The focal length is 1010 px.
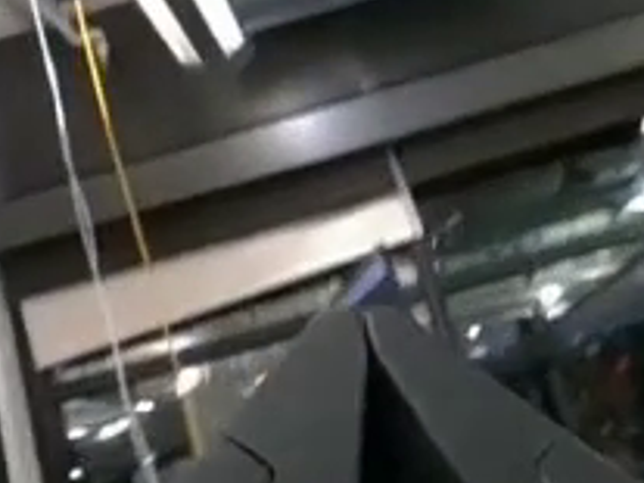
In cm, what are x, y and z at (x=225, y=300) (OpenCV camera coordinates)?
(-37.6, 22.0, 389.9)

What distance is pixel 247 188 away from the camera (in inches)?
154.65

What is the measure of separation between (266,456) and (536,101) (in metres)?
3.911

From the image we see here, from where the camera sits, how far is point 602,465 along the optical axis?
0.237 ft

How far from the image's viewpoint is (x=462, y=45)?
3.843 metres

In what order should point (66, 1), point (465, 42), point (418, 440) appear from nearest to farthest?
point (418, 440) → point (66, 1) → point (465, 42)

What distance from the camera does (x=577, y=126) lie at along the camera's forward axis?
386.0cm

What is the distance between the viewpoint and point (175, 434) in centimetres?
387.8

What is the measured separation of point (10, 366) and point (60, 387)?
0.209 metres

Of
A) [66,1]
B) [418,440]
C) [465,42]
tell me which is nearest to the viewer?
[418,440]

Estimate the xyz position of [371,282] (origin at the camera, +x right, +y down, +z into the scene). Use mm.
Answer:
(66, 53, 1414)

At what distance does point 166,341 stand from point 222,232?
1.544ft

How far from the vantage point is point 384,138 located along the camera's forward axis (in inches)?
150.29

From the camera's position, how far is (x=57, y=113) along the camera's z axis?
3.869 meters

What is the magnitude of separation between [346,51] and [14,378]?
70.44 inches

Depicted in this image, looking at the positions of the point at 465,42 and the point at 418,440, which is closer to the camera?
the point at 418,440

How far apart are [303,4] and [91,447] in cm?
185.5

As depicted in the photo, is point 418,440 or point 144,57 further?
point 144,57

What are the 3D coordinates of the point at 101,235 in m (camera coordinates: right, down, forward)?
(-0.869, -0.029, 3.932)

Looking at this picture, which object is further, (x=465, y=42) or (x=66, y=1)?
(x=465, y=42)

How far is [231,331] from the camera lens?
3.906 metres

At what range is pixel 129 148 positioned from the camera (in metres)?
3.873

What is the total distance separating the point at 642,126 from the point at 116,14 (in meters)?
2.098
